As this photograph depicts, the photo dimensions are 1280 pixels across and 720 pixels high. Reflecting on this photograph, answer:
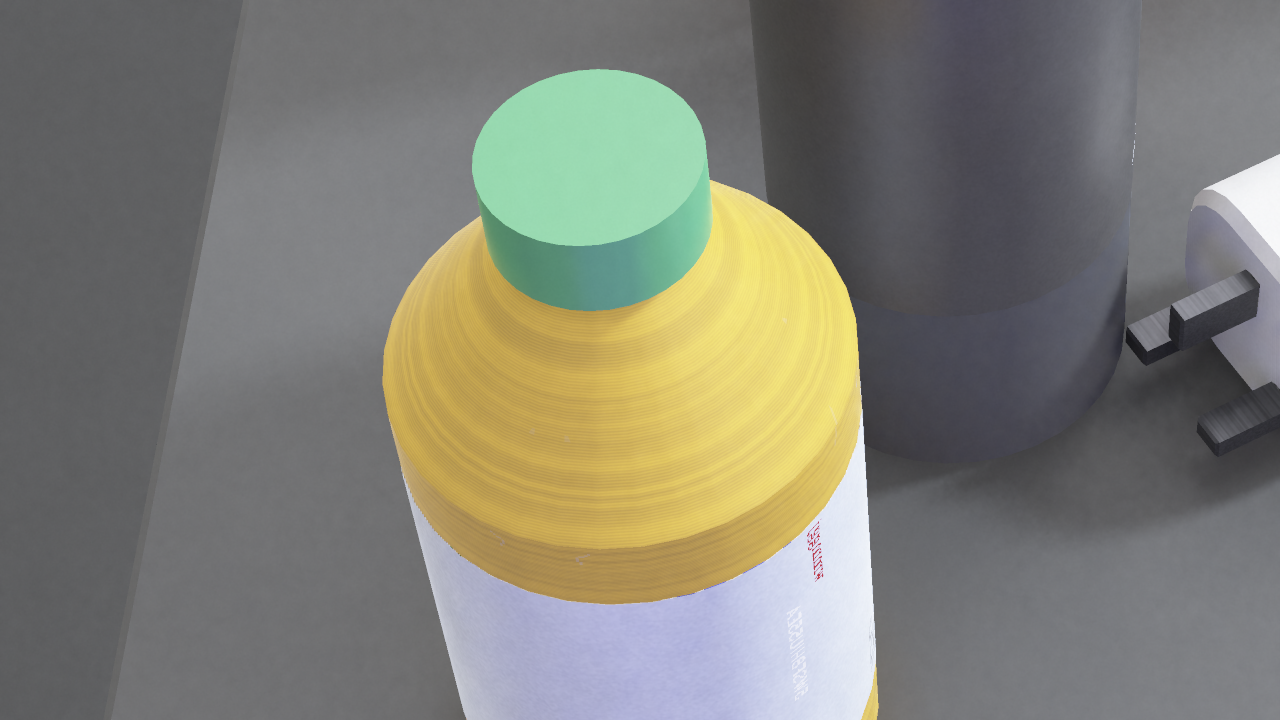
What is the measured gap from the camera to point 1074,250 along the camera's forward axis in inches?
19.34

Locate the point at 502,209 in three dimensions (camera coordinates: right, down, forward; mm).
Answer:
(-17, -19, 392)

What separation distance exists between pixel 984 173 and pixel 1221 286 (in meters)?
0.060

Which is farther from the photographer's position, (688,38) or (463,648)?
(688,38)

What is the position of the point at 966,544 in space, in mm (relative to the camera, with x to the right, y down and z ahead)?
(54, 31, 515)

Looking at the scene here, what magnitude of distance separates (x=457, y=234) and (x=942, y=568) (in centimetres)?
11.8

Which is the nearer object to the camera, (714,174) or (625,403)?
(625,403)

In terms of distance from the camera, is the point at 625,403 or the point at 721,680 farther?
the point at 721,680

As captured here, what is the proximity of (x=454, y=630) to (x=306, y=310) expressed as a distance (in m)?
0.121

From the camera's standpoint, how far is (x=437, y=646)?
0.512 metres

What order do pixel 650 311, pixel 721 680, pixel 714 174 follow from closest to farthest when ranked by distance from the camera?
pixel 650 311, pixel 721 680, pixel 714 174

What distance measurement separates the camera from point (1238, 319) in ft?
1.671

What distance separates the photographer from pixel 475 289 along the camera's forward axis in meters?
0.411

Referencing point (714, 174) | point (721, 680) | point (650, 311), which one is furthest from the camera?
point (714, 174)

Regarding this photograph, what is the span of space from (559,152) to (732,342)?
0.113 feet

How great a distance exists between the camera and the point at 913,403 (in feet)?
1.686

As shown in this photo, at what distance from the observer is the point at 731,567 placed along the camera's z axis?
41.8 cm

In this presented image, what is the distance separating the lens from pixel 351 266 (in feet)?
1.852

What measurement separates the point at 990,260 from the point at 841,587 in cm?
6.7

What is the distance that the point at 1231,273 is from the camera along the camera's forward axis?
1.688 feet

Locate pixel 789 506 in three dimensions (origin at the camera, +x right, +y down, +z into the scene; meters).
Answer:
(0.020, 0.020, 0.417)

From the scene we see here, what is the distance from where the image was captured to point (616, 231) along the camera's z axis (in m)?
0.388
